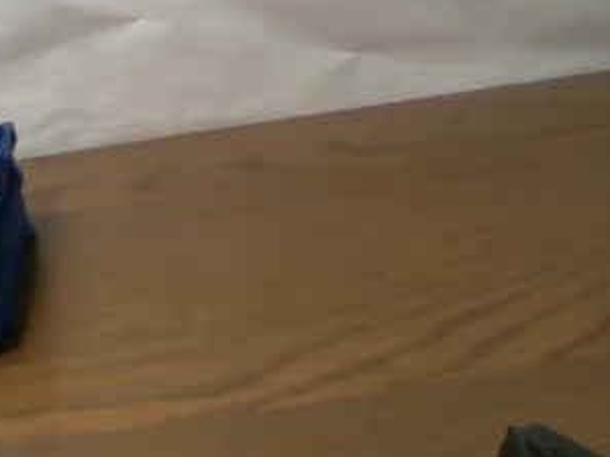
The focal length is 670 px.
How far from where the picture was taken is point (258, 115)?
0.615 metres

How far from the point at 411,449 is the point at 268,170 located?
11.33 inches

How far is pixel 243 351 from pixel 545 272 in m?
0.181

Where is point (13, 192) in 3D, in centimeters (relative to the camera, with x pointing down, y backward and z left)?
(-2.3, -41.6, 19.2)

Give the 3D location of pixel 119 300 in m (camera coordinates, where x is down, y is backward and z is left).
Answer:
(0.045, -0.400, 0.114)

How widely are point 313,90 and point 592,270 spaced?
0.296 metres

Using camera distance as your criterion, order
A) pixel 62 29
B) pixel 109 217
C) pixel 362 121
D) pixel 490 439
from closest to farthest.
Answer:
pixel 490 439, pixel 109 217, pixel 62 29, pixel 362 121

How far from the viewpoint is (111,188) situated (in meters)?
0.528

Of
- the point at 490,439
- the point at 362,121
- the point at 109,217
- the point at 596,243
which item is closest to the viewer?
the point at 490,439

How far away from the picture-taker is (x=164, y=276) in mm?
421

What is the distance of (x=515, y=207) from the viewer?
47.5 cm

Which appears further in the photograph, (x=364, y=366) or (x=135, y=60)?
(x=135, y=60)

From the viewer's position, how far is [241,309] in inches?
15.38

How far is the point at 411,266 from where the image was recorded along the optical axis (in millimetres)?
421

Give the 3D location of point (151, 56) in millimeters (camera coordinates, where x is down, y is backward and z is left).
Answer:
(-149, -560, 132)

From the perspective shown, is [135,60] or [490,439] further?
[135,60]

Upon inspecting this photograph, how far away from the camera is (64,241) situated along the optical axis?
1.519 feet

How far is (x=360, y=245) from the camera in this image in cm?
44.3

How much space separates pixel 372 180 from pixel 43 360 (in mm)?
277

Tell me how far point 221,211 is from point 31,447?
0.756 ft

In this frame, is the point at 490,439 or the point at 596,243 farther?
the point at 596,243

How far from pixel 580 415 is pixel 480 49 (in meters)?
0.400

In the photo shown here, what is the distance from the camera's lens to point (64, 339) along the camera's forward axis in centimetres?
37.1
